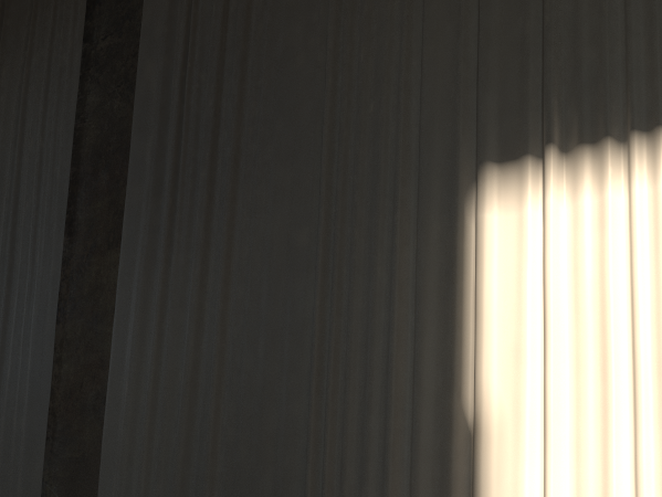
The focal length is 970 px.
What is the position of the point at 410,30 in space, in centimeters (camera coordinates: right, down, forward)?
(70, -190, 898)

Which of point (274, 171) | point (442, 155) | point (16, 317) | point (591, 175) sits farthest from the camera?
point (16, 317)

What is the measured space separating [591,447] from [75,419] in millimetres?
5723

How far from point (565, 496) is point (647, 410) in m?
0.85

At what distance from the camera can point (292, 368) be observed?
856 cm

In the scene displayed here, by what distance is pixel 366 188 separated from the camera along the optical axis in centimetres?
873

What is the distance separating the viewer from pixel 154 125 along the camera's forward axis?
415 inches

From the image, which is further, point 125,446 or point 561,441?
point 125,446

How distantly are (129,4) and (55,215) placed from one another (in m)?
2.58

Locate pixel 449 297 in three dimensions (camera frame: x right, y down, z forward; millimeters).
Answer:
(955, 398, 7873)

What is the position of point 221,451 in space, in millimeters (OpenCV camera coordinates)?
(-1010, 1857, 8788)

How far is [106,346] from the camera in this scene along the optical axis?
404 inches

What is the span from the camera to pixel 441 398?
7656 mm

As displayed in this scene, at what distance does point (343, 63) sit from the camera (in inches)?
364

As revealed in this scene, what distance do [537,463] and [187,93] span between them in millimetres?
5466

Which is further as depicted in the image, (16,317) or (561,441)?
(16,317)

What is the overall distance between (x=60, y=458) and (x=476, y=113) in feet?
18.4

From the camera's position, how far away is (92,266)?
424 inches

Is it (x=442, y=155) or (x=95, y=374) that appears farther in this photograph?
(x=95, y=374)

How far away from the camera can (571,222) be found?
752 centimetres

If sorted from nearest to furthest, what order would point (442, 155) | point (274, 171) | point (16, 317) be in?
1. point (442, 155)
2. point (274, 171)
3. point (16, 317)

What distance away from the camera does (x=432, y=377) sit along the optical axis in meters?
7.74

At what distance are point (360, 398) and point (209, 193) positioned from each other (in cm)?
285
